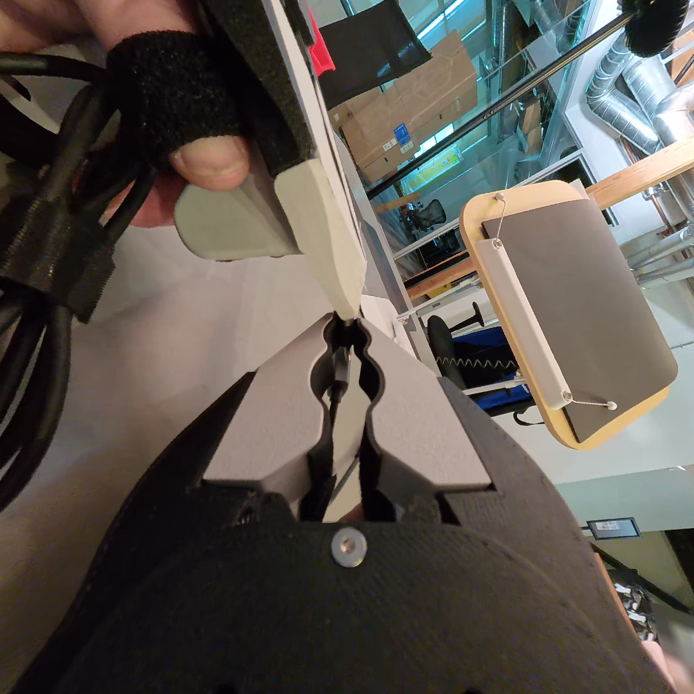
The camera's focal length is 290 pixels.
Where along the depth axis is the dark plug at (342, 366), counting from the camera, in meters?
0.129 meters
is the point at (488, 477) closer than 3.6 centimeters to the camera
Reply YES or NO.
NO
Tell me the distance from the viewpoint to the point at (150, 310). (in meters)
0.144 meters
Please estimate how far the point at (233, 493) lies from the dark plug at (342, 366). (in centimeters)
7.5 centimeters
